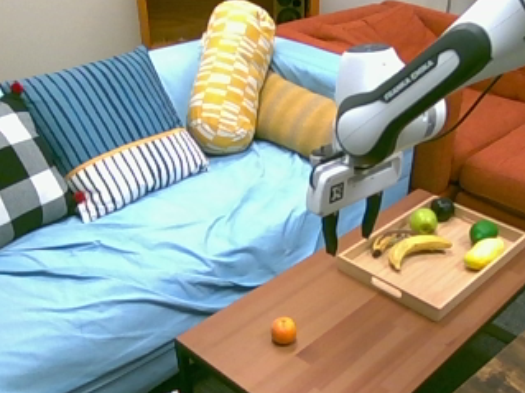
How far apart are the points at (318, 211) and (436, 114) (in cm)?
23.6
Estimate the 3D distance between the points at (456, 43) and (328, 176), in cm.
31.4
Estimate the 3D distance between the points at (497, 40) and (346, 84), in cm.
27.2
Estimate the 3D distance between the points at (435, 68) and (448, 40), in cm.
3.6
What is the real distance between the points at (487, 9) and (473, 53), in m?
0.052
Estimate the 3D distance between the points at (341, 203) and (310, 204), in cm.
5.5
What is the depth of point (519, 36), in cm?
75.0
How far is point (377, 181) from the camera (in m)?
1.112
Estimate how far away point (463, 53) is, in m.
0.766
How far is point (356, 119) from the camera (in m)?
0.876
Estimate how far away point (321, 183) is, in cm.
101.8
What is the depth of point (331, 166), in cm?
103.2
